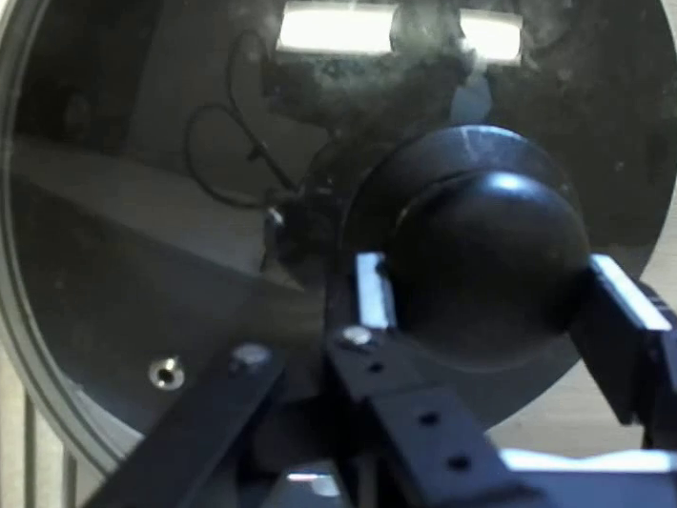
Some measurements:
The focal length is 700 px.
Prompt: If a reach ended at the dark round knob instead of the lid, which way must the arm go to fix it, left or right?
Response: left

Prompt: A scan reads the image's pixels row by row starting from the bottom. Which does it reach first, the lid or the dark round knob?
Response: the dark round knob

Prompt: With a barrier placed midway between the dark round knob and the lid, which side of it in the image, right or left, would the arm reach to grab the dark round knob?
Response: right

Prompt: Working up from the photo's lower edge, would the lid be met sooner than the dark round knob?
Response: no

